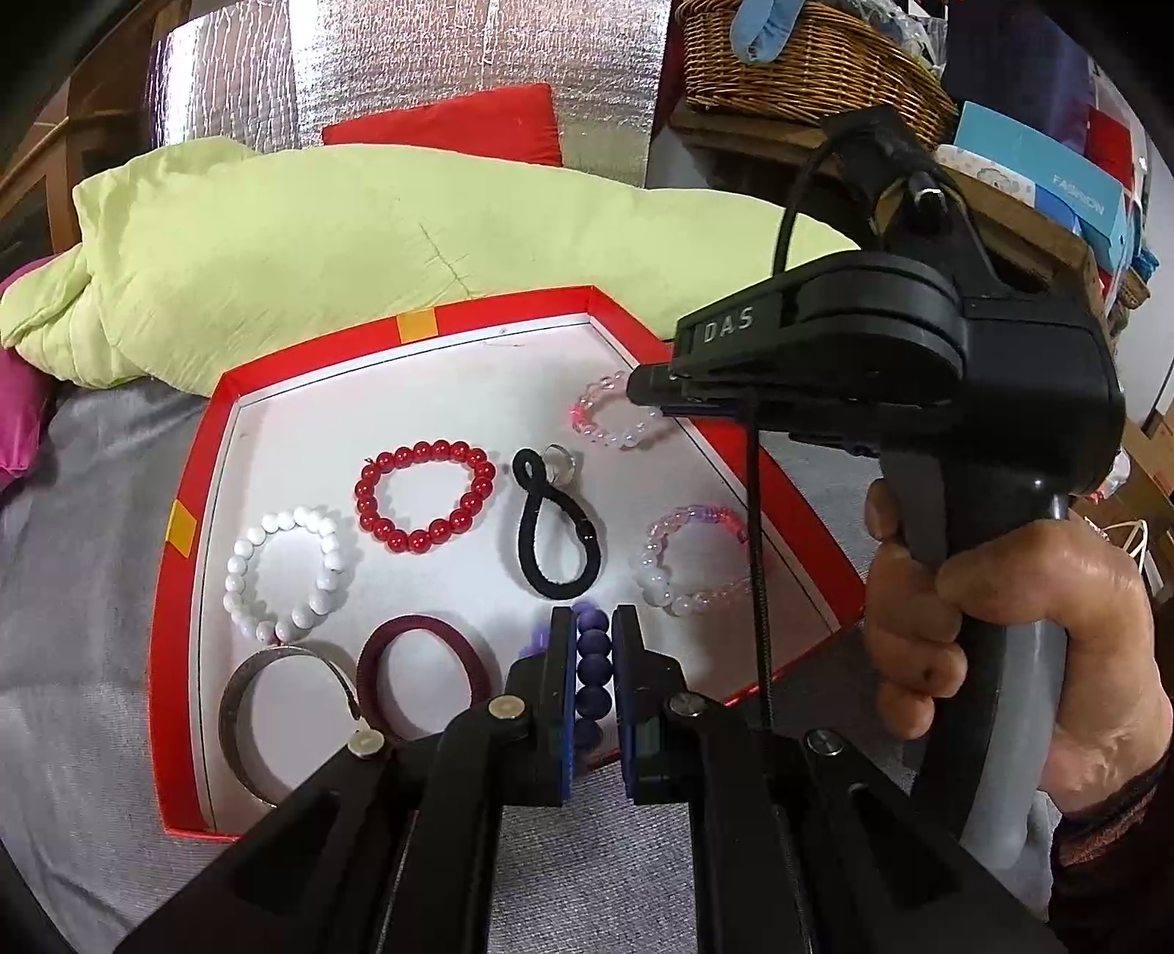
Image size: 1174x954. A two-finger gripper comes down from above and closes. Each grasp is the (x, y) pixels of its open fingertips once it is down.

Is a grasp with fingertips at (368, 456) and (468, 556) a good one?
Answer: Yes

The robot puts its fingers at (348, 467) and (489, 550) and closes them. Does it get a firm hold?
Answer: Yes

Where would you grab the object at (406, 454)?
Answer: [[410, 580], [439, 434]]

